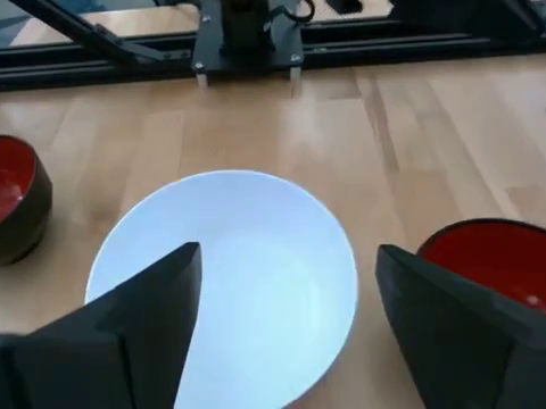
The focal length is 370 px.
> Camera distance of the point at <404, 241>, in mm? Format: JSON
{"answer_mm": 295}
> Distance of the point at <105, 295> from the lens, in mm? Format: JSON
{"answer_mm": 73}
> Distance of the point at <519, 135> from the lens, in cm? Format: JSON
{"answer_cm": 36.6}
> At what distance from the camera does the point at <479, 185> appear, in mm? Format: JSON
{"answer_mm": 329}
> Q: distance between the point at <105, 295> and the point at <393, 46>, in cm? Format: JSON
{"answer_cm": 45.7}
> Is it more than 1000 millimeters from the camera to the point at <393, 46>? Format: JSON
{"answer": false}
